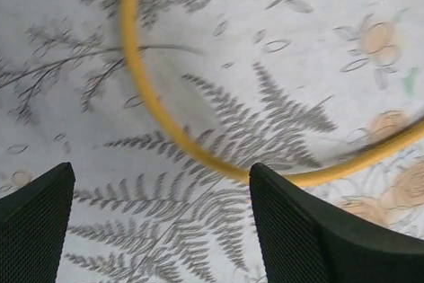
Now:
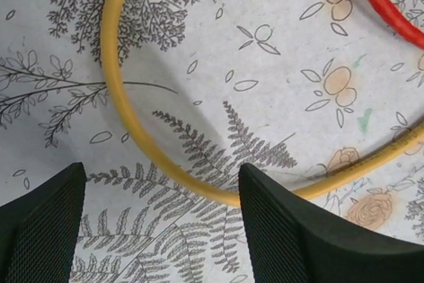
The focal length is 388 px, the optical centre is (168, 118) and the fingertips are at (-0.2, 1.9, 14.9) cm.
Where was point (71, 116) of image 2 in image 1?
[105, 81]
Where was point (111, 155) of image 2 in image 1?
[145, 119]
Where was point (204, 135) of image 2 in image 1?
[236, 98]
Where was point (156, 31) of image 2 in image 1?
out of view
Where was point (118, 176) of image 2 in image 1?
[152, 141]
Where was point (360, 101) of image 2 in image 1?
[404, 60]
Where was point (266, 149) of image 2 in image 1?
[302, 113]
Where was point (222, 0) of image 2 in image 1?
out of view
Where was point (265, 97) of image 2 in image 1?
[298, 58]
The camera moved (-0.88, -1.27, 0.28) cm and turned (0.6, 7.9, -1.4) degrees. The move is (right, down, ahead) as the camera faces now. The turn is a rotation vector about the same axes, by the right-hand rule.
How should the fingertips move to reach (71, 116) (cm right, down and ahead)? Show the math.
In image 1: (105, 81)
Lens distortion: small
Without the rotation = (105, 81) rotated by (-0.6, -7.9, 1.4) degrees = (49, 82)
Parallax in y = 82 - 116 = -34 px
Pixels from centre = 82 - 118 = -36 px
Depth = (focal length × move down - pixels from centre × move ahead) / parallax = (388 × (-1.27) - (-36) × 0.28) / (-34) = (-492.76 - (-10.08)) / (-34) = -482.68 / (-34) = 14.2 cm
Right of the camera = (x - centre x) × depth / focal length = (71 - 168) × 14.2 / 388 = -3.5 cm
Down from the camera = (y - centre y) × depth / focal length = (116 - 118) × 14.2 / 388 = -0.1 cm
From the fingertips = (right, down, depth) - fingertips = (-3.5, -0.1, 14.2) - (-0.2, 1.9, 14.9) = (-3.3, -2.0, -0.7) cm
If I closed now, would that point be between the fingertips? maybe
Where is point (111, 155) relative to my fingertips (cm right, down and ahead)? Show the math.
In image 1: (145, 119)
Lens distortion: small
Without the rotation = (145, 119) rotated by (-0.6, -7.9, 1.4) degrees = (90, 122)
Parallax in y = 122 - 155 = -33 px
Pixels from centre = 122 - 118 = 4 px
Depth = (focal length × move down - pixels from centre × move ahead) / parallax = (388 × (-1.27) - 4 × 0.28) / (-33) = (-492.76 - 1.12) / (-33) = -493.88 / (-33) = 15.0 cm
Right of the camera = (x - centre x) × depth / focal length = (111 - 168) × 15.0 / 388 = -2.2 cm
Down from the camera = (y - centre y) × depth / focal length = (155 - 118) × 15.0 / 388 = 1.4 cm
From the fingertips = (right, down, depth) - fingertips = (-2.2, 1.4, 15.0) - (-0.2, 1.9, 14.9) = (-2.0, -0.5, 0.1) cm
If I closed now, would that point be between the fingertips? yes
